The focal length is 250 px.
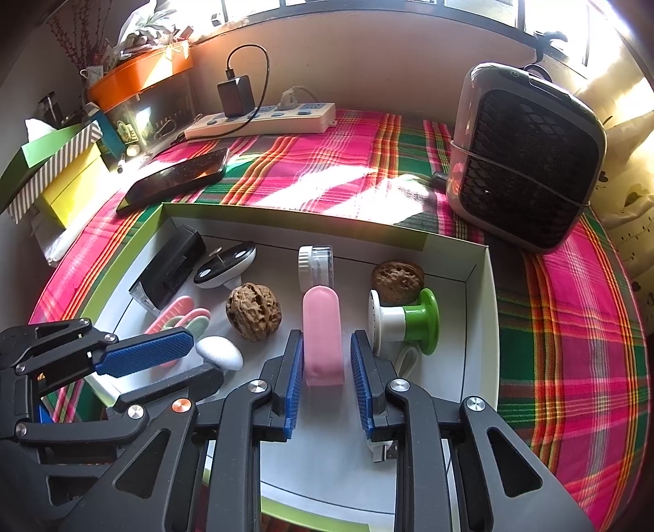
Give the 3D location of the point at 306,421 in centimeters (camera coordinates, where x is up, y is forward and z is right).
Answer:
(-7.2, 10.9, -0.9)

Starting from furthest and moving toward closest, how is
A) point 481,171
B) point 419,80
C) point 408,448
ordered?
point 419,80
point 481,171
point 408,448

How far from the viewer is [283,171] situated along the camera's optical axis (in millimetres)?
237

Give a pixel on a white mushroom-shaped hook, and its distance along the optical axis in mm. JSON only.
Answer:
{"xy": [218, 352], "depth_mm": 110}

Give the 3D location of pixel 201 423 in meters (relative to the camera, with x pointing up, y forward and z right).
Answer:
(-0.046, 0.061, -0.038)

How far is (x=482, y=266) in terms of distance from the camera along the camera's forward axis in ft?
0.398

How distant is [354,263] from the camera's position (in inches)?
6.34

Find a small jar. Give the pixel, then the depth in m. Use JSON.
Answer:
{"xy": [316, 265], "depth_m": 0.132}

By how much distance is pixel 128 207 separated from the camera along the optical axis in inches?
9.21

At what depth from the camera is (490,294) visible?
0.347 ft

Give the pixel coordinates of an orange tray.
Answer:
[138, 77]

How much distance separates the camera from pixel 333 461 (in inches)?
3.79

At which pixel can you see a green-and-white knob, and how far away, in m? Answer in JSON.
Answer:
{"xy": [403, 321], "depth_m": 0.110}

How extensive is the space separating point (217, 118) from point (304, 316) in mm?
403

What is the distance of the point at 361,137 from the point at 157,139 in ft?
1.446

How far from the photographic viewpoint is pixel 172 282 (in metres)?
0.148

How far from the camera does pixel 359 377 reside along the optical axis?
8.9 centimetres

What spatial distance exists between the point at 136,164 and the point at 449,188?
0.521 metres

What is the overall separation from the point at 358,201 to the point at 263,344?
0.446 ft

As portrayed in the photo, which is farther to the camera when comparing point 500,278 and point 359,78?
point 359,78

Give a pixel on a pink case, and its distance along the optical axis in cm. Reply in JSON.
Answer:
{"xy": [323, 333], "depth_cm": 11.2}

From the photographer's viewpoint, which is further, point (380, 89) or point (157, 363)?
point (380, 89)
